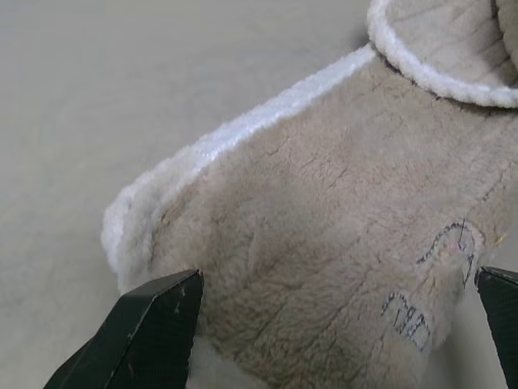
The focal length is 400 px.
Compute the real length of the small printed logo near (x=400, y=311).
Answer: About 14 mm.
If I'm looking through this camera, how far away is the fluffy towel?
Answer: About 123 mm.
